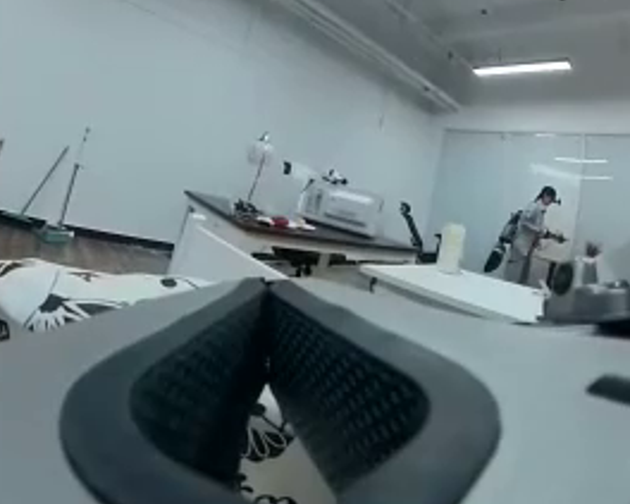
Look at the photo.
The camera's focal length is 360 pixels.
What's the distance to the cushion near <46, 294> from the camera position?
Looks like 0.130 meters.

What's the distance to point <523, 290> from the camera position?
Looks like 1.355 meters.

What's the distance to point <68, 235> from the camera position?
Looks like 2.531 meters.

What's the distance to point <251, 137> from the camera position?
Looks like 3.591 meters.

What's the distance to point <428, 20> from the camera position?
Looks like 4.451 meters.

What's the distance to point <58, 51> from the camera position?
Looks like 2.123 meters.

